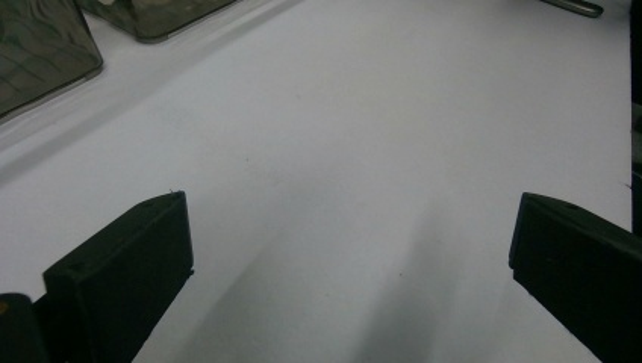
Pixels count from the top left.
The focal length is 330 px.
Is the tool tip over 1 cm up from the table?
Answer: Yes.
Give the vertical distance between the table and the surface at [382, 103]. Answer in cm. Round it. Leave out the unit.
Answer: 0
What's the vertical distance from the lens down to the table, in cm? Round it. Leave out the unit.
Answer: 12
